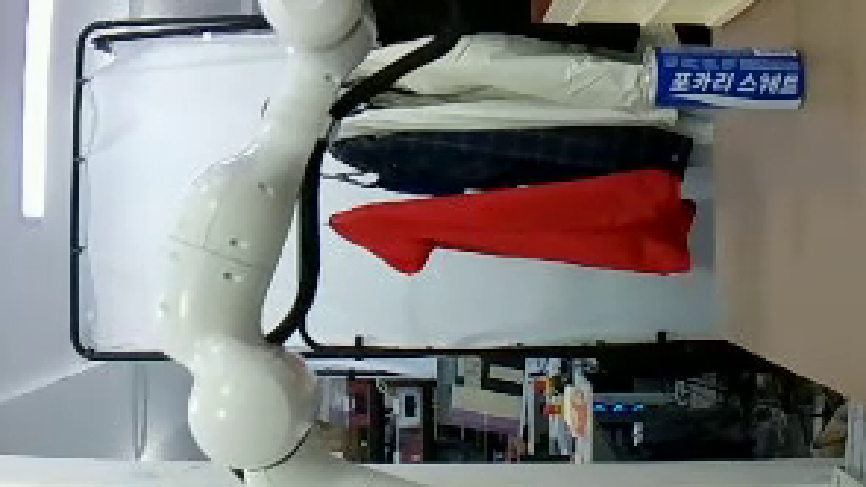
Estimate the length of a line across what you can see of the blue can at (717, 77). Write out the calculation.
True span ≈ 12.7 cm
Opposite edges: (656, 77), (805, 77)
Span in pixels = 805 − 656 = 149 px
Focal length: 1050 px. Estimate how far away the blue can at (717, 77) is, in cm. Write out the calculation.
Depth = focal length × true span ÷ span in pixels = 1050 × 12.7 ÷ 149 = 89.5 cm
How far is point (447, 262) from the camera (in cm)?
267.2
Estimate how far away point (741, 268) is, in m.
1.06
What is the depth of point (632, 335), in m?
2.74
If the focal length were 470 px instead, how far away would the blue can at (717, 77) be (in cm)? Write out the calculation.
Depth = focal length × true span ÷ span in pixels = 470 × 12.7 ÷ 149 = 40.1 cm
